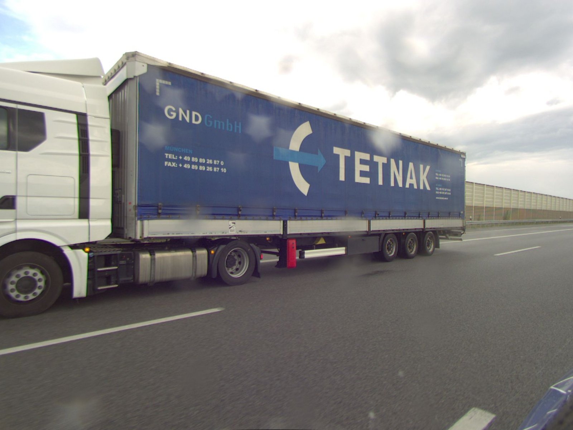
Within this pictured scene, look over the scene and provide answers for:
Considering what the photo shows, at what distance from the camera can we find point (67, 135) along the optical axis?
5.26 m

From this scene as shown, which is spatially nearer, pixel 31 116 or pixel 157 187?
pixel 31 116

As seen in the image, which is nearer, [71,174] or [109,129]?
[71,174]

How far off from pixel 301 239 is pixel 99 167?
4.67 metres

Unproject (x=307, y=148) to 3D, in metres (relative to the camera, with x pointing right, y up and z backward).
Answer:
(0.50, 1.56, -8.68)

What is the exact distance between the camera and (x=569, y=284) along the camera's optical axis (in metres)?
7.62

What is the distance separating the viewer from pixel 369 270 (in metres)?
9.34

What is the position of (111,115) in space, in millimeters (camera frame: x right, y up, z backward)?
(-2873, 1566, -5744)

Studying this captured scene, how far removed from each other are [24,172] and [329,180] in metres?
6.43

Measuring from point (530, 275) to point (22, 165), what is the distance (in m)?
10.5

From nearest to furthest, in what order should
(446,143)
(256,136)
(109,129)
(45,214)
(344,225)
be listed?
(45,214) < (109,129) < (256,136) < (344,225) < (446,143)

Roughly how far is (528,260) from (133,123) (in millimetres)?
12006

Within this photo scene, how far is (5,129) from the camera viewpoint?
4578 millimetres

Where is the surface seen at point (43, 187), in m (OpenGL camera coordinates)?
(-3.54, 0.38, -5.08)

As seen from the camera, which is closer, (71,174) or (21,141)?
(21,141)

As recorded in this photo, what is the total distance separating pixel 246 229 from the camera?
751 centimetres

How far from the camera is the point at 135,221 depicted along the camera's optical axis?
6001mm

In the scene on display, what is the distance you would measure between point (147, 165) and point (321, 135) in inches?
172

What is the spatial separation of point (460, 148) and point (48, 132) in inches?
558

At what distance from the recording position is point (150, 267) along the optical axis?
6.16m

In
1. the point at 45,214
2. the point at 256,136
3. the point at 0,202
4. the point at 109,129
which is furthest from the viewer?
the point at 256,136

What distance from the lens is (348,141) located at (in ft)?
32.1

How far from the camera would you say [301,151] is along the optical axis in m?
8.55
